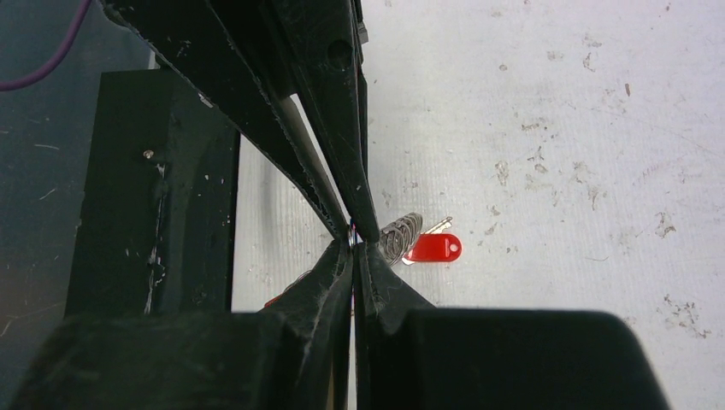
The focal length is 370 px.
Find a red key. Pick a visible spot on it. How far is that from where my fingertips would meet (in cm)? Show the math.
Where the fingertips would meet: at (352, 249), depth ≈ 14.9 cm
Red key: at (436, 248), depth ≈ 29.7 cm
Forward = object depth − fingertip depth = 29.7 − 14.9 = 14.8 cm
Right of the fingertips ≈ 6.4 cm
Down from the fingertips ≈ 1.7 cm
Straight-line distance = √(forward² + right² + down²) = √(14.8² + 6.4² + 1.7²) = 16.2 cm
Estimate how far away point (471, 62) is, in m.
0.340
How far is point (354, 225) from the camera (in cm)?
15.1
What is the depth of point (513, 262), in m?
0.294
